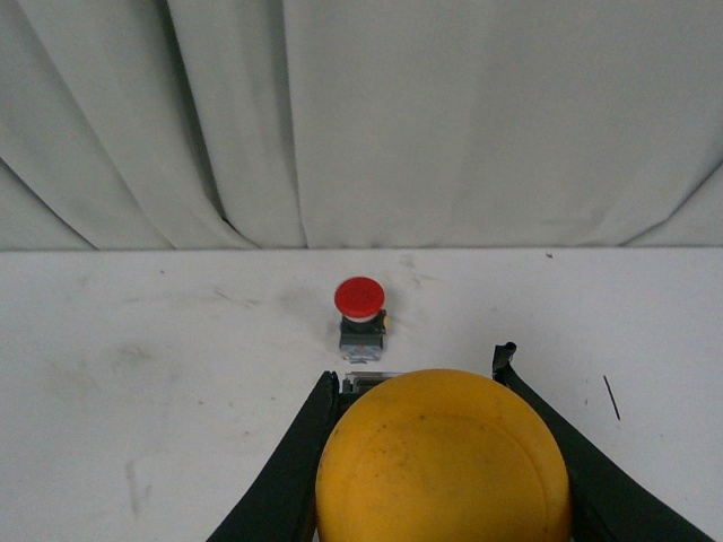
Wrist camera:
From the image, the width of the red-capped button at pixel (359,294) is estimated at 1.5 inches.
